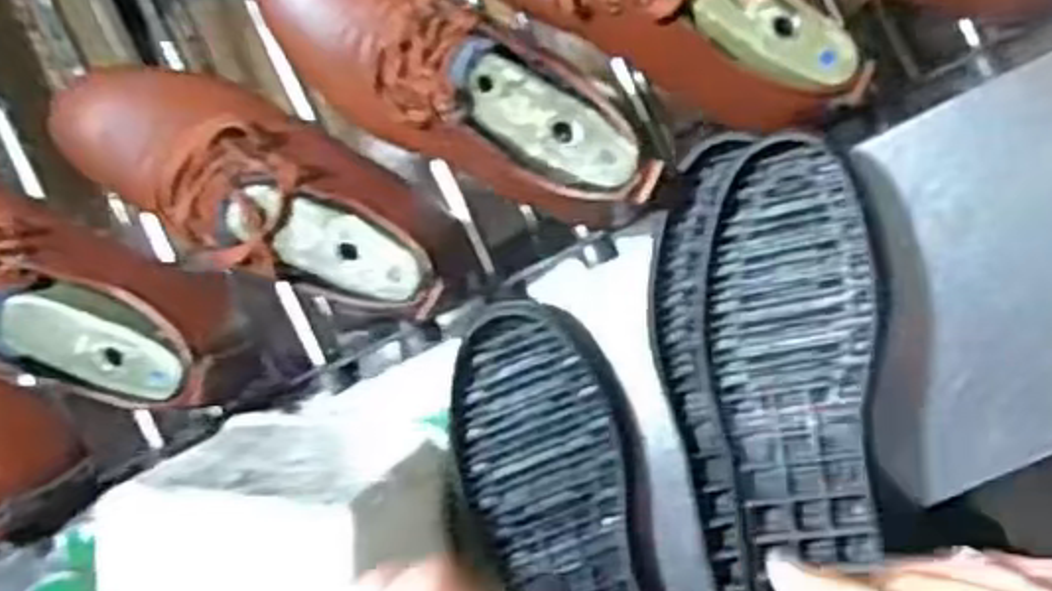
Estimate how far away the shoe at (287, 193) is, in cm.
68.6
